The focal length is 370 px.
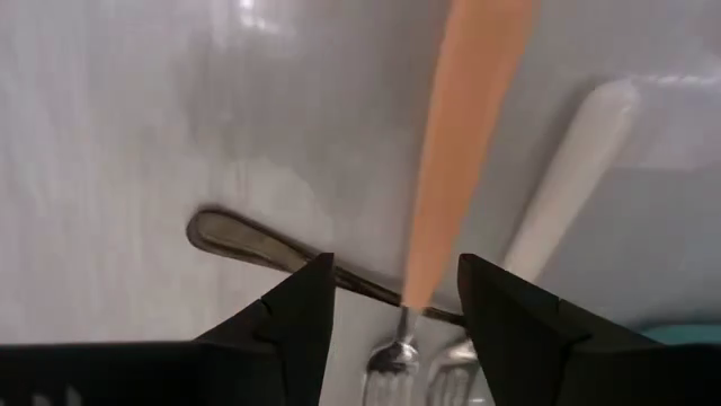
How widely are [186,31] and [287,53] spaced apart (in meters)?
0.027

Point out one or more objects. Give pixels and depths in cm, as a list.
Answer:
- orange-handled fork [462,134]: 11.0 cm

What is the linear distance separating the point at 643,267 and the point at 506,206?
7.3cm

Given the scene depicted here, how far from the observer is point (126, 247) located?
5.04 inches

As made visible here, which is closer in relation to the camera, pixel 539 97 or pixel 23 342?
pixel 539 97

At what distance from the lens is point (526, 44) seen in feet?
0.338

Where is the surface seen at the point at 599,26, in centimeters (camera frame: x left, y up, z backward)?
(-6.7, 5.1, -10.2)

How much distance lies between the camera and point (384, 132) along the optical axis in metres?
0.114

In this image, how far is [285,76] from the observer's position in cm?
10.3

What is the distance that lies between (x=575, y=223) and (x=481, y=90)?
0.069m

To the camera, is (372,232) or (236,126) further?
(372,232)

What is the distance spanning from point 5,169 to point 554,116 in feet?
0.564

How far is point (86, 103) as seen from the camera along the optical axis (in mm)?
103

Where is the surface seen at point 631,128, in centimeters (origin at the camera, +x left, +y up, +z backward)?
(-8.8, 2.6, -11.9)

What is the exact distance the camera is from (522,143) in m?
0.119

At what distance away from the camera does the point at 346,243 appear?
13.3cm

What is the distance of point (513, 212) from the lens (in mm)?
132

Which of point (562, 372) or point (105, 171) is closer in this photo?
point (562, 372)
